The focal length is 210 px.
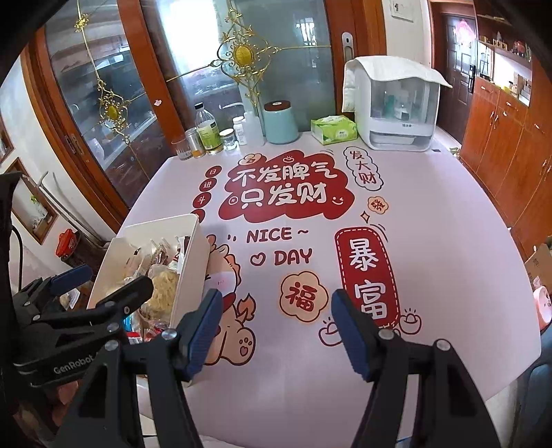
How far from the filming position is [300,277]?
36.3 centimetres

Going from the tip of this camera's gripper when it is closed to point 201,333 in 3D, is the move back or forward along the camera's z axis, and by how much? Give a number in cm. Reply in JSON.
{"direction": "back", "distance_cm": 4.5}

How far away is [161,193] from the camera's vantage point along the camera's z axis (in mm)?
617

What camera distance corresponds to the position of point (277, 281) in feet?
1.199

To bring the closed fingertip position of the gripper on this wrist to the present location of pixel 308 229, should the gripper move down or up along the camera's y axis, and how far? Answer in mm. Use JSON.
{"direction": "up", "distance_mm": 53}

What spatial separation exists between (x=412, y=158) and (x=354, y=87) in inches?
11.57

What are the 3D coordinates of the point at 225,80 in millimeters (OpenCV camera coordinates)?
(-182, -556, 580)

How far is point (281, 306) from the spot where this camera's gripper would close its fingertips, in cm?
22.0

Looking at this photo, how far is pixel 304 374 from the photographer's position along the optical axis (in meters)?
0.261

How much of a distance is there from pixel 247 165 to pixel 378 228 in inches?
16.71

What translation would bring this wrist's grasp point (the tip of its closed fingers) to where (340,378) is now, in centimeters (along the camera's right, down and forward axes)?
(9.2, 16.9, 11.7)

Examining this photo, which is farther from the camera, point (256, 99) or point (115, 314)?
point (256, 99)

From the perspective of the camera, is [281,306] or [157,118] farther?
[157,118]

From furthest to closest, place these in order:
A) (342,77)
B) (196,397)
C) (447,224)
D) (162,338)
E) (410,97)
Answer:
(342,77), (410,97), (447,224), (196,397), (162,338)

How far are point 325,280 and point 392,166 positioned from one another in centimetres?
40.2

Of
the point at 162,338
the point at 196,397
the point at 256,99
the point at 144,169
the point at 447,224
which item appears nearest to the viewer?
the point at 162,338

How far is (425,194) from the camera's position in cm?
43.3

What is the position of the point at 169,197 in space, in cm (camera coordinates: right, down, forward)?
(-33.2, -12.2, 58.8)

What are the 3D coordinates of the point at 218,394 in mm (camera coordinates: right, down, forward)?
(-90, 245, 253)

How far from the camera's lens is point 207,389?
25.8 cm

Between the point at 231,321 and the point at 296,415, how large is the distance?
19.0cm

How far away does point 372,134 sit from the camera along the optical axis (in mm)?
532

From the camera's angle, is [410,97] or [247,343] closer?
[247,343]

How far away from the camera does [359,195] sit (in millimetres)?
462

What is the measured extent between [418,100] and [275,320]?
0.685 meters

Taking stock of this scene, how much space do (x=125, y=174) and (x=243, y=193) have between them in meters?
0.937

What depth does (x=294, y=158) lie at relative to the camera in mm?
598
